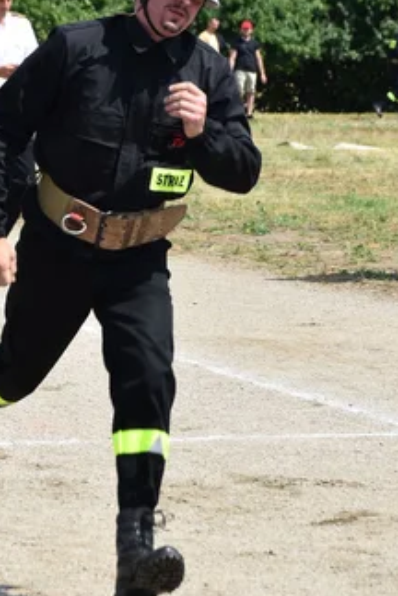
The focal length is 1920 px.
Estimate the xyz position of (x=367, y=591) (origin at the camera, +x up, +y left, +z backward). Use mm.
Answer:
(-830, -478, -5515)

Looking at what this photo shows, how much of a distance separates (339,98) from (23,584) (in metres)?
57.4

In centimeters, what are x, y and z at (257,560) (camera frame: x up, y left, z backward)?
(-79, -18, -589)

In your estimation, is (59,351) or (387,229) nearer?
(59,351)

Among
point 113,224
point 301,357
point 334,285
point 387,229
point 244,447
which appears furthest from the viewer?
point 387,229

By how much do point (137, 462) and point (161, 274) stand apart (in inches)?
23.9

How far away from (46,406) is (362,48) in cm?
5403

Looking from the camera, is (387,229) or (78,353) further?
(387,229)

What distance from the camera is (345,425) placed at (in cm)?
824

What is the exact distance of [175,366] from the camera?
9.80m

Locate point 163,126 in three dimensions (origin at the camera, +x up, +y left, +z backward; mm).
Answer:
(510, 107, -5685)

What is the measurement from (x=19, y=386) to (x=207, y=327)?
17.2ft

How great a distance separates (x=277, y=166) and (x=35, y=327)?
66.0 feet

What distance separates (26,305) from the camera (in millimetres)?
5904

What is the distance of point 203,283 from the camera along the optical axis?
44.9ft

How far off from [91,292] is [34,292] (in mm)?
190

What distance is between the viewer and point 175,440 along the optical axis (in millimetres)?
7865

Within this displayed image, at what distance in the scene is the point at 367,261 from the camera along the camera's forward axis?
1500 cm

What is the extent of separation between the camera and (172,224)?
19.0 feet

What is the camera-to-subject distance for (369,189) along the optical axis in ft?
72.3

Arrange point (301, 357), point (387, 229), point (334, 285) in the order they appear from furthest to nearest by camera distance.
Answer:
1. point (387, 229)
2. point (334, 285)
3. point (301, 357)

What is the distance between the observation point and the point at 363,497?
22.3 feet

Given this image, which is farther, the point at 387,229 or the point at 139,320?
the point at 387,229
